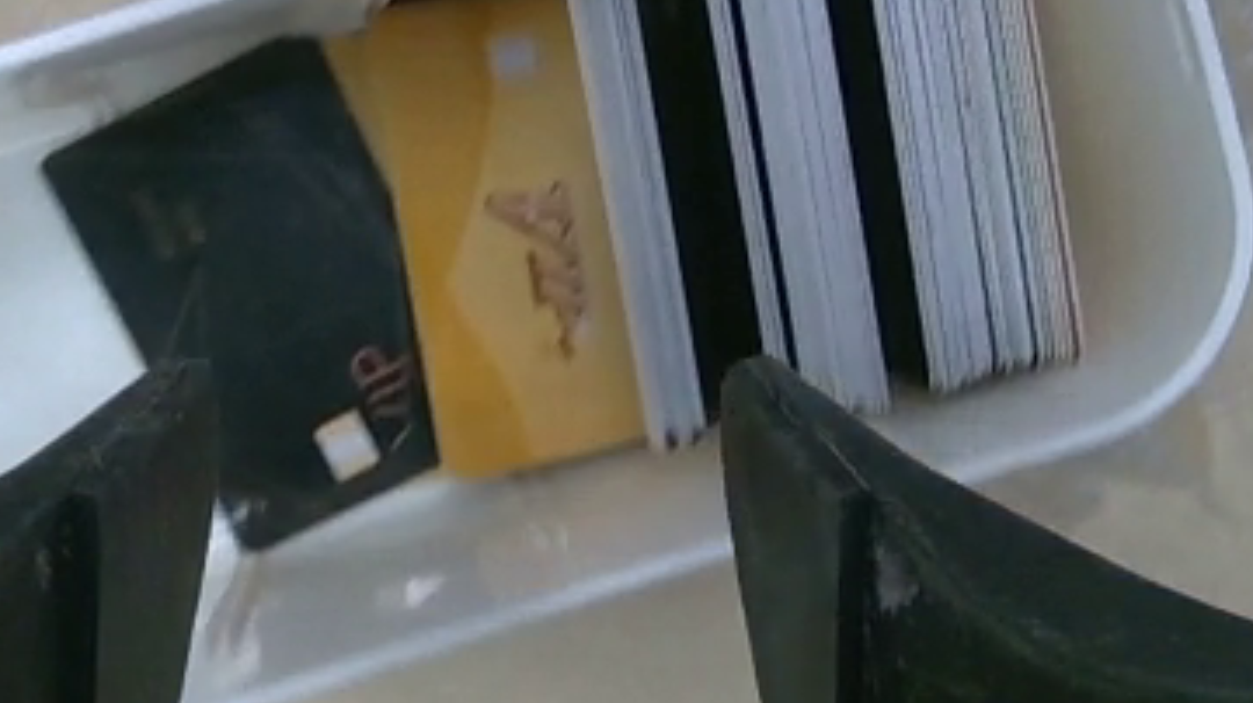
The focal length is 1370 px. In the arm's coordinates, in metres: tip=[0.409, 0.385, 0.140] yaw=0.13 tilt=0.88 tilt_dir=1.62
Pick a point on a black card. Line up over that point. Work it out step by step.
Black card: at (255, 273)
Where the gripper would land: (418, 312)
Gap right in the picture ≈ -0.029 m
Gap up in the picture ≈ 0.007 m
Picture right, in the arm's axes = (cos(yaw), sin(yaw)) = (cos(0.13), sin(0.13)) = (0.992, 0.130)
Picture up, in the arm's axes = (-sin(yaw), cos(yaw)) = (-0.130, 0.992)
Move = gap right × picture right + gap up × picture up = -0.029 × (0.992, 0.130) + 0.007 × (-0.130, 0.992) = (-0.030, 0.003) m
Goal = tip + move = (0.409, 0.385) + (-0.030, 0.003) = (0.379, 0.388) m
Distance to move = √((-0.030)² + 0.003²) = 0.030 m
Lined up to begin with (within 0.02 m)? 0.030 ≥ 0.02, so no
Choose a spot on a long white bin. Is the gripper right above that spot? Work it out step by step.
Long white bin: at (1153, 12)
Where the gripper would land: (418, 312)
Gap right in the picture ≈ 0.112 m
Gap up in the picture ≈ 0.050 m
Picture right, in the arm's axes = (cos(yaw), sin(yaw)) = (cos(0.13), sin(0.13)) = (0.992, 0.130)
Picture up, in the arm's axes = (-sin(yaw), cos(yaw)) = (-0.130, 0.992)
Move = gap right × picture right + gap up × picture up = 0.112 × (0.992, 0.130) + 0.050 × (-0.130, 0.992) = (0.105, 0.064) m
Goal = tip + move = (0.409, 0.385) + (0.105, 0.064) = (0.514, 0.449) m
Distance to move = √(0.105² + 0.064²) = 0.123 m
Lined up (within 0.02 m)? 0.123 ≥ 0.02, so no
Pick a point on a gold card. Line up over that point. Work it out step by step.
Gold card: at (509, 255)
Where the gripper would land: (418, 312)
Gap right in the picture ≈ 0.018 m
Gap up in the picture ≈ 0.011 m
Picture right, in the arm's axes = (cos(yaw), sin(yaw)) = (cos(0.13), sin(0.13)) = (0.992, 0.130)
Picture up, in the arm's axes = (-sin(yaw), cos(yaw)) = (-0.130, 0.992)
Move = gap right × picture right + gap up × picture up = 0.018 × (0.992, 0.130) + 0.011 × (-0.130, 0.992) = (0.016, 0.013) m
Goal = tip + move = (0.409, 0.385) + (0.016, 0.013) = (0.425, 0.398) m
Distance to move = √(0.016² + 0.013²) = 0.021 m
Lined up to begin with (within 0.02 m)? 0.021 ≥ 0.02, so no
